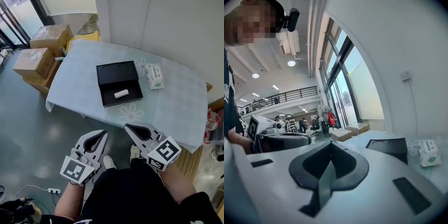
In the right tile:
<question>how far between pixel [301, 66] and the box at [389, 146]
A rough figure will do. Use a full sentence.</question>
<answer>The actual distance between pixel [301, 66] and the box at [389, 146] is close to 6.0 m.</answer>
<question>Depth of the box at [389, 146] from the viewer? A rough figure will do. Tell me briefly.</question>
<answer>The depth at the box at [389, 146] is 0.3 m.</answer>
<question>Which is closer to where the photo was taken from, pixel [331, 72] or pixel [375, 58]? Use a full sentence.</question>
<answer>Looking at pixel [331, 72] and pixel [375, 58], the camera sits closer to pixel [375, 58].</answer>
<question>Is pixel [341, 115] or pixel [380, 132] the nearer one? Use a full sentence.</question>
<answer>Measured from the camera, the closer of pixel [341, 115] and pixel [380, 132] is pixel [380, 132].</answer>
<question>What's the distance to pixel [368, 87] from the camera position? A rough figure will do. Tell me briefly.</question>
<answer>The picture puts pixel [368, 87] at a depth of 1.2 m.</answer>
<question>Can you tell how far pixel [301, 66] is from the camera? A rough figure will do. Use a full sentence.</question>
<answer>Relative to the camera, pixel [301, 66] sits at a depth of 4.1 m.</answer>
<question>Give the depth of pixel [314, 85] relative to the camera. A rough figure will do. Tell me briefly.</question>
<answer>The camera sees pixel [314, 85] at a depth of 4.6 m.</answer>
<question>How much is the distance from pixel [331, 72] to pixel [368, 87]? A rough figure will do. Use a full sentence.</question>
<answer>Measured point to point, pixel [331, 72] and pixel [368, 87] are 1.7 m apart.</answer>
